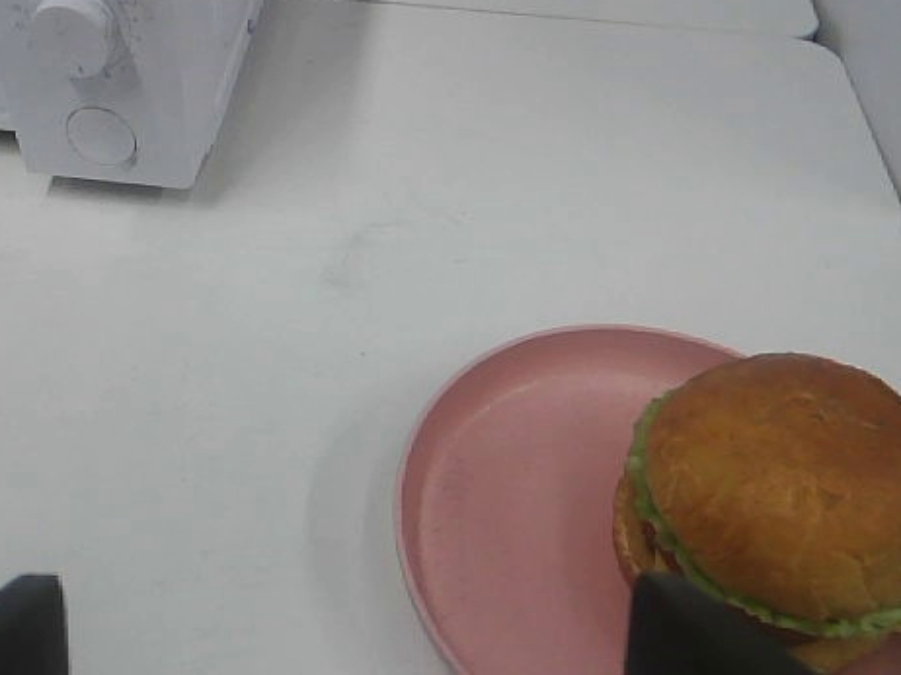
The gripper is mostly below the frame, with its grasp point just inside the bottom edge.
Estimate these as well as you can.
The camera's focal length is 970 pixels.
<question>Tell me the along-axis distance from the gripper's tips to the pink plate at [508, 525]. Measure in centimeters. No need to be exact. Number only.</question>
<answer>25</answer>
<question>To get my fingers lined up with the pink plate, which way and how far do I move sideways, in centimeters? No need to be exact.</question>
<answer>7 right</answer>
<question>How far past the fingertips, in the pointing direction, is the burger, in centimeters? No need to be exact. Number only.</question>
<answer>17</answer>
<question>Does the burger sit on the left-hand side of the gripper in this picture? (yes/no)</question>
<answer>No</answer>
